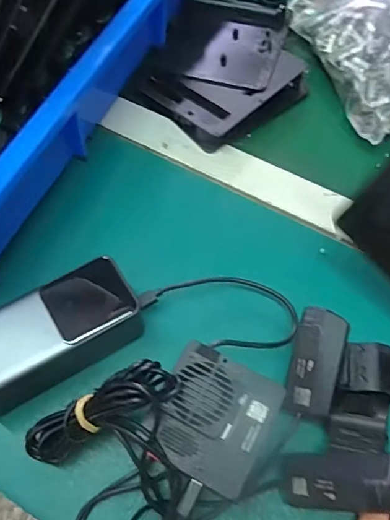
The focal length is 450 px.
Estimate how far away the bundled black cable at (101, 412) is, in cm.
28.0
